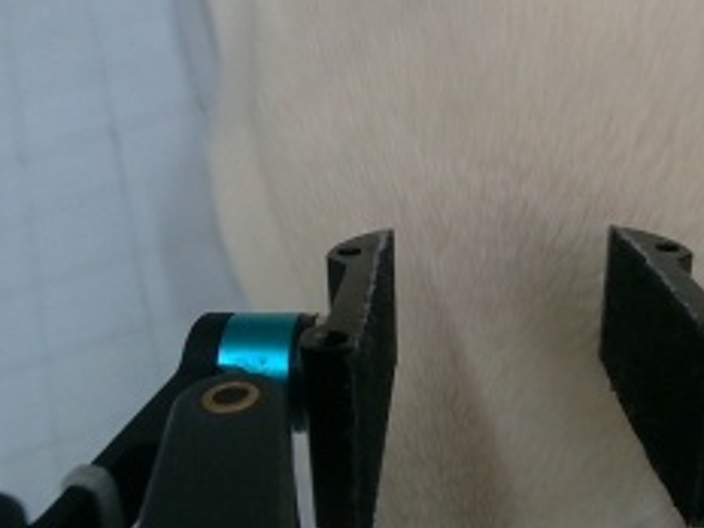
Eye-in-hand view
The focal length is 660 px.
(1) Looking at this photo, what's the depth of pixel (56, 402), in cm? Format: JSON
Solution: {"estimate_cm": 15.3}
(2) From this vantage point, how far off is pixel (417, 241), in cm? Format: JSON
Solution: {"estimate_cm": 15.8}
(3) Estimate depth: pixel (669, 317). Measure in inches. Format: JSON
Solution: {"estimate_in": 3.2}
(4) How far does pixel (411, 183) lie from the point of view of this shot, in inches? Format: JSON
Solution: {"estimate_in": 6.5}
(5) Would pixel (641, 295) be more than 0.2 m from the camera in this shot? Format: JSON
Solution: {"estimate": false}
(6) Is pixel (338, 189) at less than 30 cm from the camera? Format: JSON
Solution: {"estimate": true}
